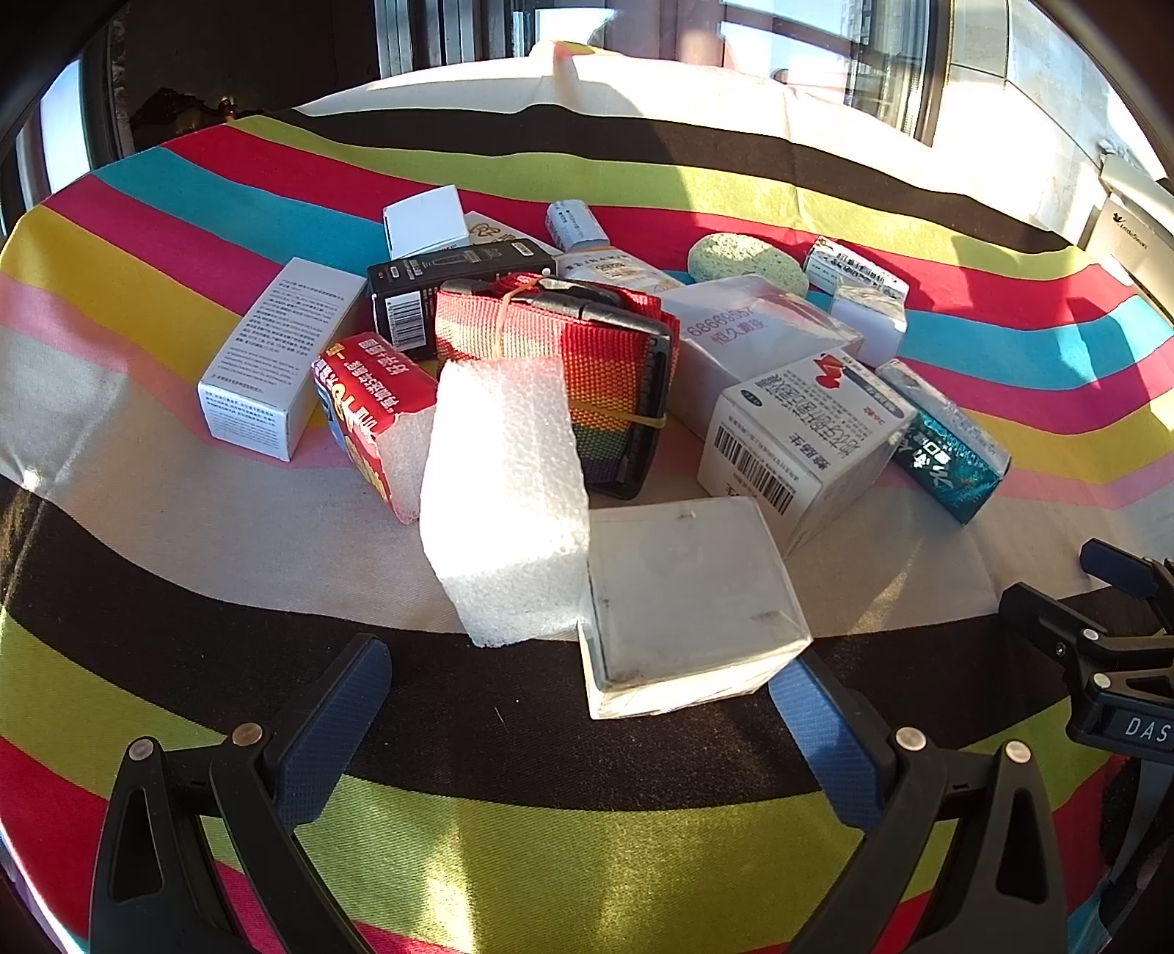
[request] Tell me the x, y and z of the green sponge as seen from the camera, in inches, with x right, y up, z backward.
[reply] (3.5, 6.1, -9.3)
